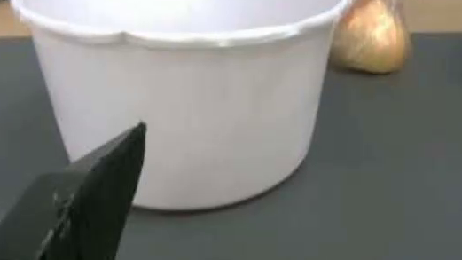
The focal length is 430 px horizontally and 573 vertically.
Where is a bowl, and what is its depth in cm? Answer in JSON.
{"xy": [183, 71], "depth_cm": 22.8}
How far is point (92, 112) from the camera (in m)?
0.250
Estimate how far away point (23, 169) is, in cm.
30.7
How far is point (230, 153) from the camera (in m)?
0.261
